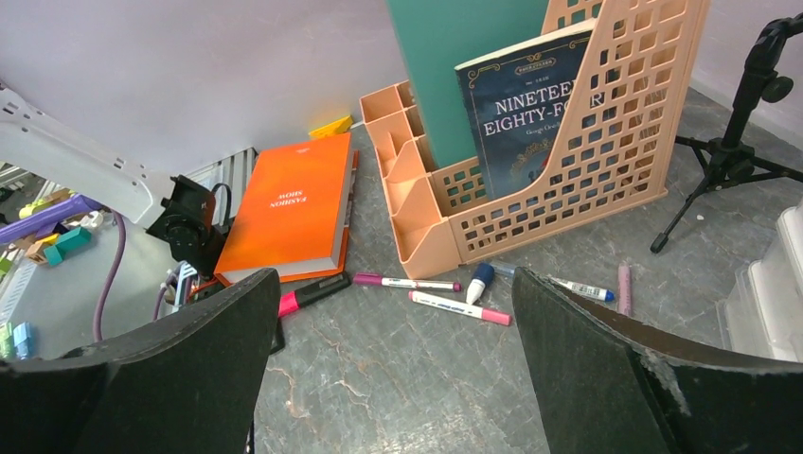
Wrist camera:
> From the camera's view, which side of the gripper is the orange book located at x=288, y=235 on, left or right?
left
> After a vertical cut through the gripper's center, which piece, left or right, should I keep to hold on to the orange book?
left
